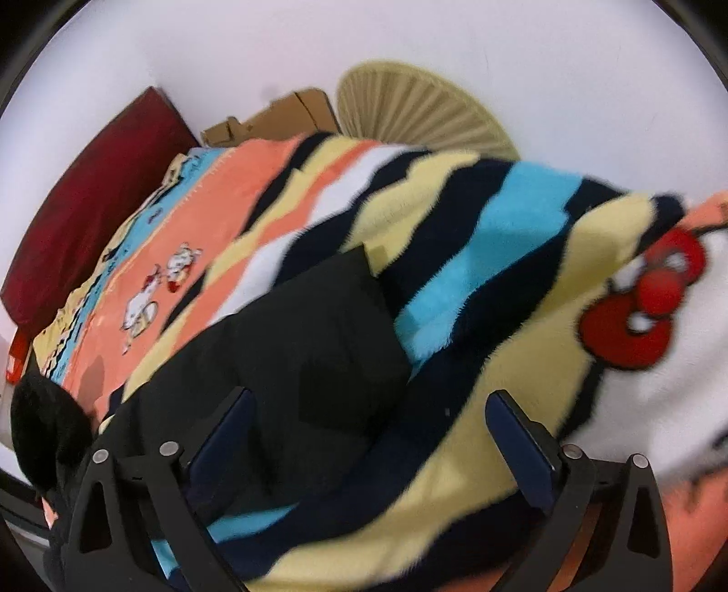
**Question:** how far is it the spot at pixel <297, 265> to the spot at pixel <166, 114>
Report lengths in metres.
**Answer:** 1.492 metres

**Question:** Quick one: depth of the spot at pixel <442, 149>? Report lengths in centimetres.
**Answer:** 28.1 centimetres

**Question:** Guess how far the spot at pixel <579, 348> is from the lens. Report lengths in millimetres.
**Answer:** 92 millimetres

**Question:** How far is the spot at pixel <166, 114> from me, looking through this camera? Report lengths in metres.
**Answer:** 0.853 metres

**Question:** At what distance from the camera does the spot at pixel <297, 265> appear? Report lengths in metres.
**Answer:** 0.207 metres

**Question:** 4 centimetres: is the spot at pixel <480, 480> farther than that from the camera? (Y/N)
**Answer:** Y

